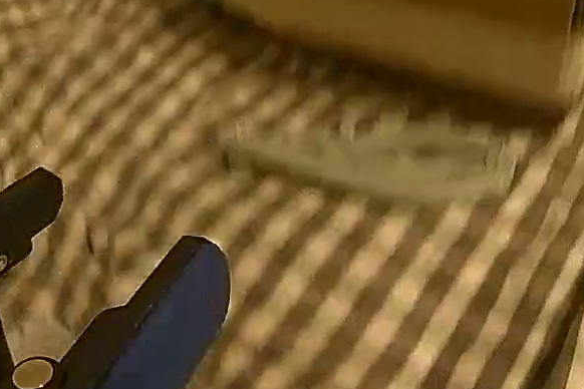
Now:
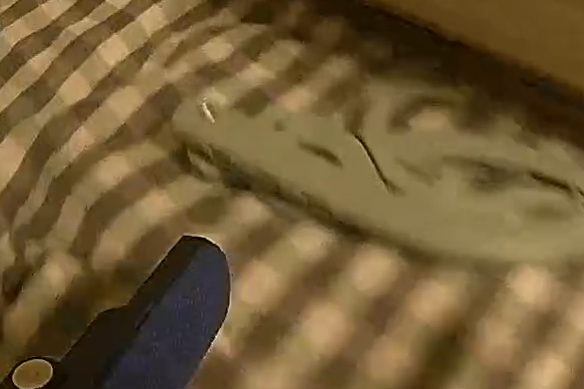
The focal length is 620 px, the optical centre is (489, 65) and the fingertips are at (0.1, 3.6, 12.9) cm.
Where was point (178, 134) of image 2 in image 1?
[220, 149]
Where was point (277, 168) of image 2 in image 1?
[286, 160]
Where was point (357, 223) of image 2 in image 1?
[340, 185]
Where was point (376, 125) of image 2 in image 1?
[350, 133]
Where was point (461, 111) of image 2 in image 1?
[411, 116]
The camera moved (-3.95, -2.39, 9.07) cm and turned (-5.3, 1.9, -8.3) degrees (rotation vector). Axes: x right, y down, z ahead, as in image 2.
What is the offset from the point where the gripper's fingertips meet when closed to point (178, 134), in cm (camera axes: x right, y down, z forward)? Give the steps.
Same point in image 1: (220, 149)
Lens distortion: large, but it has little effect on this depth
Corrected for the turn = (220, 149) rotated by (5.3, -1.9, 8.3) degrees = (191, 51)
Parallax in y = 51 - 134 = -83 px
Pixels from centre = 51 - 65 = -14 px
Depth = (focal length · move down - pixels from centre · move ahead) / parallax = (620 · (-2.39) - (-14) · 9.07) / (-83) = (-1481.8 - (-126.98)) / (-83) = -1354.82 / (-83) = 16.3 cm
Right of the camera ≈ -9.0 cm
Down from the camera ≈ 2.0 cm
Offset = (right, down, depth) - fingertips = (-9.0, 2.0, 16.3) - (0.1, 3.6, 12.9) = (-9.1, -1.6, 3.4) cm
Between the fingers? no
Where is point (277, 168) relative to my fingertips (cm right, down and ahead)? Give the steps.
Same point in image 1: (286, 160)
Lens distortion: large, but it has little effect on this depth
Corrected for the turn = (286, 160) rotated by (5.3, -1.9, 8.3) degrees = (257, 71)
Parallax in y = 71 - 168 = -97 px
Pixels from centre = 71 - 65 = 6 px
Depth = (focal length · move down - pixels from centre · move ahead) / parallax = (620 · (-2.39) - 6 · 9.07) / (-97) = (-1481.8 - 54.42) / (-97) = -1536.22 / (-97) = 15.8 cm
Right of the camera ≈ -5.7 cm
Down from the camera ≈ 2.8 cm
Offset = (right, down, depth) - fingertips = (-5.7, 2.8, 15.8) - (0.1, 3.6, 12.9) = (-5.8, -0.8, 2.9) cm
Between the fingers? no
